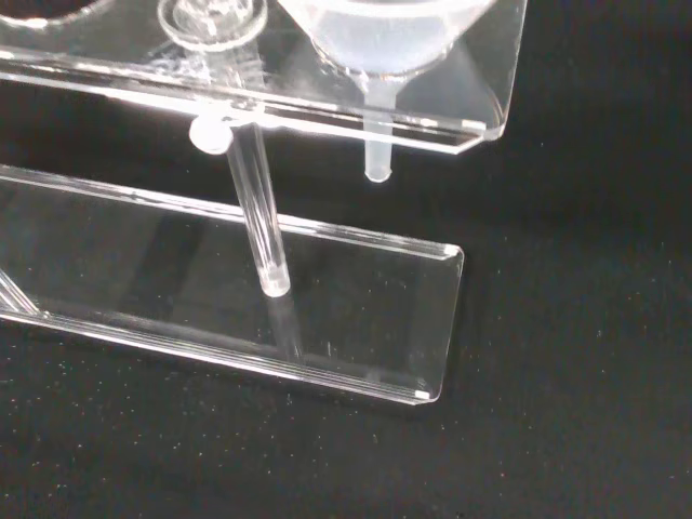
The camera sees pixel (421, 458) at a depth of 318 mm.
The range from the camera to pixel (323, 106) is 197 mm.
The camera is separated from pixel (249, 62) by 205 mm.
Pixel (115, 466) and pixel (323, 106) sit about 216 mm from each other.
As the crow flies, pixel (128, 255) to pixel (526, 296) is 227 mm.
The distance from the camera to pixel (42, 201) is 407 mm.
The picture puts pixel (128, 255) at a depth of 384 mm.
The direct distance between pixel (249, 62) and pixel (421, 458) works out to 204 mm.
